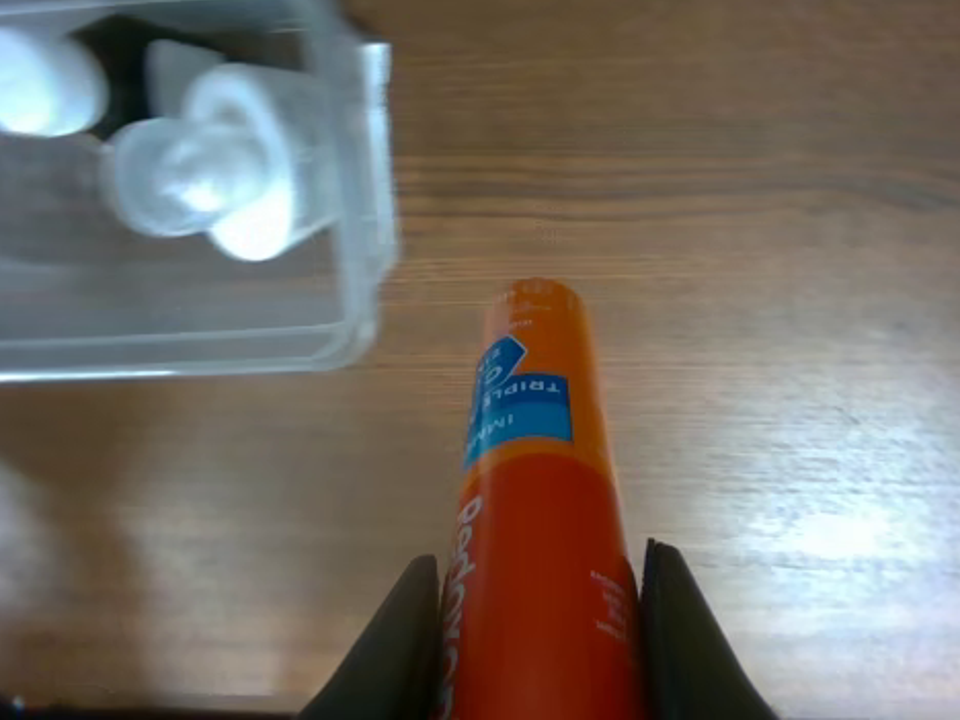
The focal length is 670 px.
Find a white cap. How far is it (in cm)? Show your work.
Pixel: (31, 83)
Endpoints: (23, 135), (40, 34)
Size in pixels = sqrt((40 - 23)**2 + (135 - 34)**2) = 102 px
True size ~ 3.0 cm
Distance = focal length * true size / size in pixels = 670 * 3.0 / 102 = 19.7 cm
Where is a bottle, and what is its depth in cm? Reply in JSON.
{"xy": [538, 610], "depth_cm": 7.5}
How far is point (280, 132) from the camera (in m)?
0.209
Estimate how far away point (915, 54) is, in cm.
27.3
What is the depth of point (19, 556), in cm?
40.6
